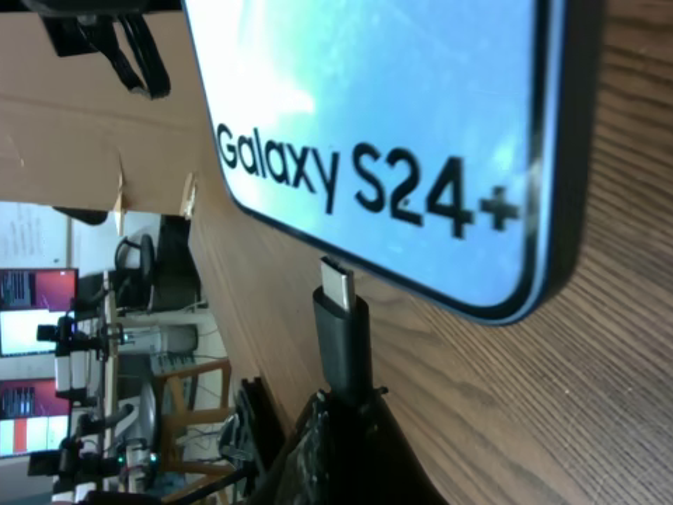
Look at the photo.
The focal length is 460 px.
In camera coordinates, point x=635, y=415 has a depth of 149mm.
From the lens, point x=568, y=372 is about 171mm away.
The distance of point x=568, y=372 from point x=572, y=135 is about 162mm.
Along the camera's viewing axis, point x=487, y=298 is 46mm out.
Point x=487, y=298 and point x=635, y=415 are 144mm apart.
